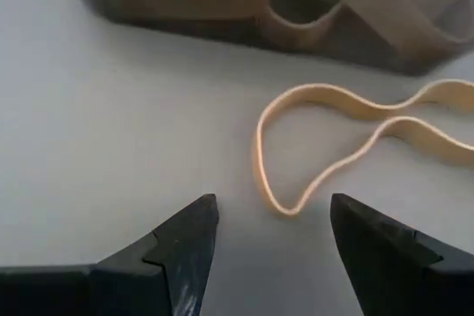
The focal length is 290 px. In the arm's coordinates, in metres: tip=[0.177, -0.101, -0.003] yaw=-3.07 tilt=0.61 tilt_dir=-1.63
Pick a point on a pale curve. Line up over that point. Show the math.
Pale curve: at (462, 94)
Spot straight below the gripper: (275, 208)
Gap right in the picture ≈ 0.088 m
Gap up in the picture ≈ 0.052 m
Picture right, in the arm's axes = (cos(yaw), sin(yaw)) = (cos(-3.07), sin(-3.07)) = (-0.997, -0.072)
Picture up, in the arm's axes = (-sin(yaw), cos(yaw)) = (0.072, -0.997)
Move = gap right × picture right + gap up × picture up = 0.088 × (-0.997, -0.072) + 0.052 × (0.072, -0.997) = (-0.084, -0.058) m
Target = tip + move = (0.177, -0.101) + (-0.084, -0.058) = (0.093, -0.159) m
Distance to move = √((-0.084)² + (-0.058)²) = 0.102 m
Lined up before moving (within 0.02 m)? 0.102 ≥ 0.02, so no
